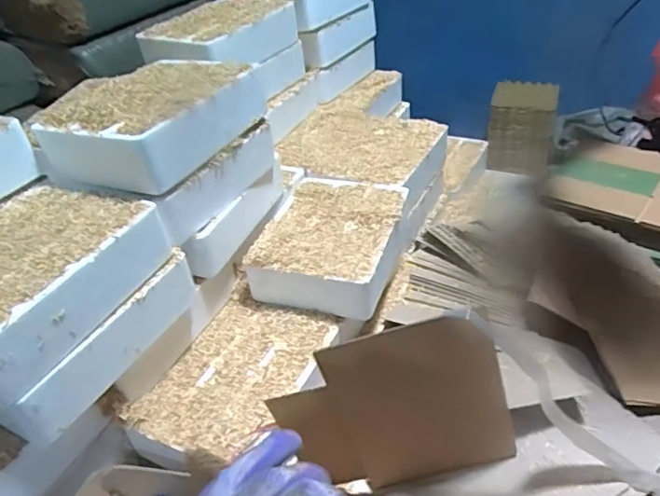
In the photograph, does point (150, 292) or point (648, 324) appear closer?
point (150, 292)

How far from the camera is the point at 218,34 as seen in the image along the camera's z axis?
34.32 inches

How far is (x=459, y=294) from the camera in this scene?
33.73 inches

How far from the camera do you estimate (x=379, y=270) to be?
2.384ft

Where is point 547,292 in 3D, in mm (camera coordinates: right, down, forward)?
(312, 64, 757)

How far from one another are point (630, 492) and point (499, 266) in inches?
14.68

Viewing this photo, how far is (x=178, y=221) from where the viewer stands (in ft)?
2.070

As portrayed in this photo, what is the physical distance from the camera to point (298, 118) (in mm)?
1067

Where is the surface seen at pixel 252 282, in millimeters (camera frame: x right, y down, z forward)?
(-113, 51, 762)

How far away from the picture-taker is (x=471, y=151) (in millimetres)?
1229

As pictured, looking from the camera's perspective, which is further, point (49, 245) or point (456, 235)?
point (456, 235)

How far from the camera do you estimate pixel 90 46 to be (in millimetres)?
1819

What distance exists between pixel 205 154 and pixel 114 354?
0.836 ft

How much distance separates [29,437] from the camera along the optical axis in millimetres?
513

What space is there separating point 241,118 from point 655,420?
2.172 feet

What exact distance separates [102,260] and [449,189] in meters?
0.776

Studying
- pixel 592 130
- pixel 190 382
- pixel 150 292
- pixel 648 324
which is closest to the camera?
pixel 150 292

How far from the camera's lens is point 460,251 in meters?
0.912

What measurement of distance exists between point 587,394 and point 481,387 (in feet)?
0.564

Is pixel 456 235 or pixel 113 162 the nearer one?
pixel 113 162

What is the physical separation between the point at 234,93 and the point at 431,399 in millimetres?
446

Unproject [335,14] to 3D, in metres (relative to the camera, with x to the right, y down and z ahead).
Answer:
(0.010, -0.477, 1.077)

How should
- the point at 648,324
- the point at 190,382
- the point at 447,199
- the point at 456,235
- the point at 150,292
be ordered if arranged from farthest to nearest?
the point at 447,199 → the point at 456,235 → the point at 648,324 → the point at 190,382 → the point at 150,292
